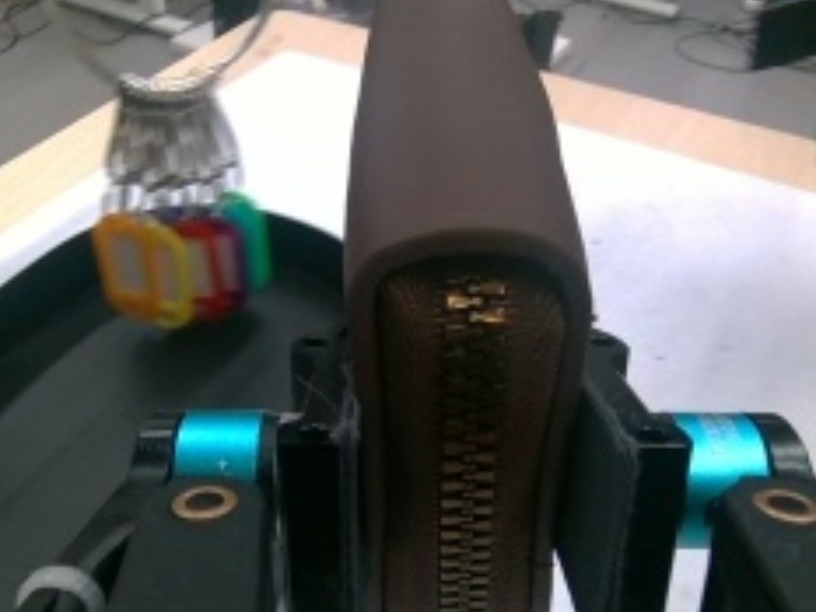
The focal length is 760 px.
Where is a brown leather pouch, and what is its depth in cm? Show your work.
Location: (464, 264)
Opposite edges: (346, 311), (591, 302)
Size in pixels = sqrt((591 - 346)^2 + (311 - 302)^2) = 245 px
Physical size ≈ 2.6 cm
Distance from the camera = focal length * physical size / size in pixels = 760 * 2.6 / 245 = 8.1 cm
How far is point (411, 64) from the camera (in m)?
0.100
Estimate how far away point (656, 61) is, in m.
2.266
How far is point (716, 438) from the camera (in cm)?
8.3
